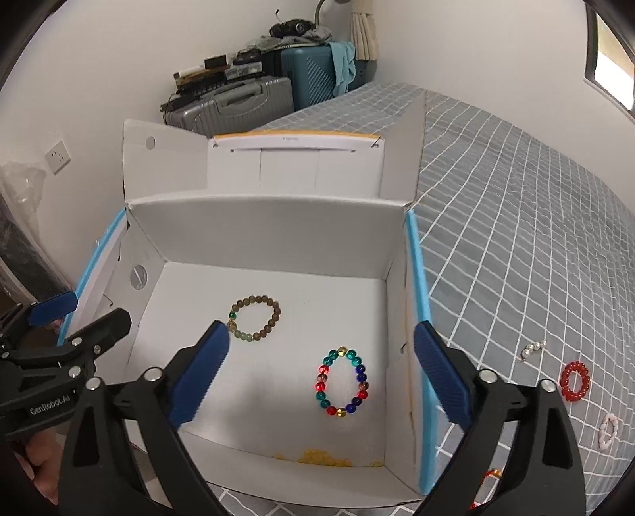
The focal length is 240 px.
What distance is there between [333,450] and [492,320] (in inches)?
9.84

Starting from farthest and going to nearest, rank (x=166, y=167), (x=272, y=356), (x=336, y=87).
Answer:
1. (x=336, y=87)
2. (x=166, y=167)
3. (x=272, y=356)

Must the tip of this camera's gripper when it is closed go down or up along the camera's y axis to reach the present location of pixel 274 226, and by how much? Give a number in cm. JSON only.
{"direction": "up", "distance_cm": 6.9}

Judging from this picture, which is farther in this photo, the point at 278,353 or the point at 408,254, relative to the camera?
the point at 278,353

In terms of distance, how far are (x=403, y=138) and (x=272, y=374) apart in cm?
30.7

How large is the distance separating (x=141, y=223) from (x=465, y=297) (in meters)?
0.444

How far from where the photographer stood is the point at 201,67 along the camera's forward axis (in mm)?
593

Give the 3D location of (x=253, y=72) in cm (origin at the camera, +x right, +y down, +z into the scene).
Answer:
(-25.2, -67.2, 66.5)

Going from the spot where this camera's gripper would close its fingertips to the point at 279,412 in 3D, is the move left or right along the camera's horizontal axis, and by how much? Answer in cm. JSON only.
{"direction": "left", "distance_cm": 4.6}

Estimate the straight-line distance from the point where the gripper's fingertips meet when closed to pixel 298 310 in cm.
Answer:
15.5

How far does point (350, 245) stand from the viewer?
259 millimetres

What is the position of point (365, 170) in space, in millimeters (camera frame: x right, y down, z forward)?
(76, -161, 420)

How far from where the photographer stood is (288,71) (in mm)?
732

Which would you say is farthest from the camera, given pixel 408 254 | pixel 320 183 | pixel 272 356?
pixel 320 183

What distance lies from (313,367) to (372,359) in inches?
2.49

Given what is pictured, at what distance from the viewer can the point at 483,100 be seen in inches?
28.23

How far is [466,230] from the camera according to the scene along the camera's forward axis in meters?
0.374

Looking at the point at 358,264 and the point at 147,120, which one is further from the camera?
the point at 147,120

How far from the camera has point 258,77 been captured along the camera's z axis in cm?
71.3

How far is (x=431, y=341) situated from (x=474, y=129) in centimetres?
90.6

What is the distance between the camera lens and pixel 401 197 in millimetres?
250

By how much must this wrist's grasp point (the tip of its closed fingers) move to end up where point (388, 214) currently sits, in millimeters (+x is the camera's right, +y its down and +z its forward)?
(59, -78, 90)

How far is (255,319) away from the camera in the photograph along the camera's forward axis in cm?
27.0

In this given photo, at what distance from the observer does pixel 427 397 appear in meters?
0.117

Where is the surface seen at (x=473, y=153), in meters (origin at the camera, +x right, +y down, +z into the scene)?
(0.455, -0.320, 0.589)

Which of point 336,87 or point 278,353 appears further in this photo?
point 336,87

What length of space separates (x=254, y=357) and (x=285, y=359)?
35 mm
